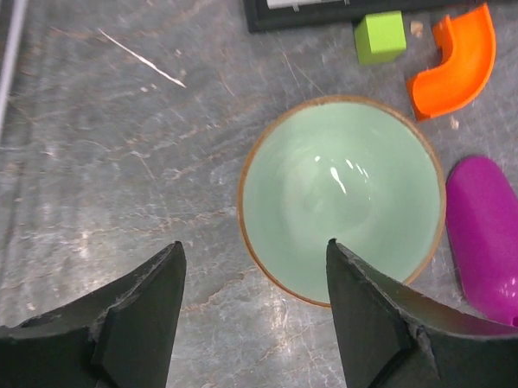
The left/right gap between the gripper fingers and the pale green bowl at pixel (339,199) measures 5 cm right.
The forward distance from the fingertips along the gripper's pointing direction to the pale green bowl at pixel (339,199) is 8 cm.
